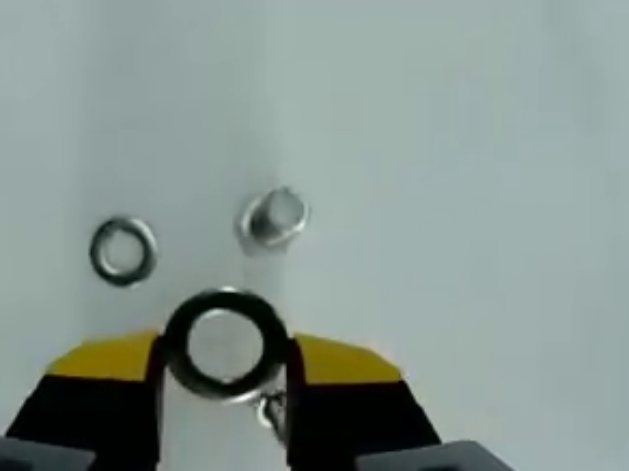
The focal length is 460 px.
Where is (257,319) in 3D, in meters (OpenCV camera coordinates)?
(-0.016, 0.025, 0.134)

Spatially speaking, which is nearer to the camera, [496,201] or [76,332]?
[76,332]

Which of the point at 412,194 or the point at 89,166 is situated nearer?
the point at 89,166

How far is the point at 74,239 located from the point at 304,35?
0.172 m

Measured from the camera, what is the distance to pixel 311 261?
237 mm

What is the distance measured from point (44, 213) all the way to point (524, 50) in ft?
1.063

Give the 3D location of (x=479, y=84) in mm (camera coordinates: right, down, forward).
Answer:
(110, -90, 270)

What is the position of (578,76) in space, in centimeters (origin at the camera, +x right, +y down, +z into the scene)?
(21.0, -10.5, 29.5)

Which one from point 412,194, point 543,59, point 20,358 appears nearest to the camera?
point 20,358

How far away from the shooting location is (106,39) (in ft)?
0.717

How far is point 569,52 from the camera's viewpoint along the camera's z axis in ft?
0.968

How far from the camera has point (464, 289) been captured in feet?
0.844

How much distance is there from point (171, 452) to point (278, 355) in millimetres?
130

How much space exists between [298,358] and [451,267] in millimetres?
169

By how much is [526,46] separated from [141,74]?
262 mm

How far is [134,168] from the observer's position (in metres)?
0.219

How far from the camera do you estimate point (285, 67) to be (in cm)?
24.1

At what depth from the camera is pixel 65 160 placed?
211 millimetres

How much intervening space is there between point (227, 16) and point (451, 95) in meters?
0.144

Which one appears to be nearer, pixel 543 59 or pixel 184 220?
pixel 184 220

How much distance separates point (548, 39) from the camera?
0.290 metres

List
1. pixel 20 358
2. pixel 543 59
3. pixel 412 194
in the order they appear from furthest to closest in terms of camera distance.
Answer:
1. pixel 543 59
2. pixel 412 194
3. pixel 20 358

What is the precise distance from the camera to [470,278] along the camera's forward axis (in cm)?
25.9
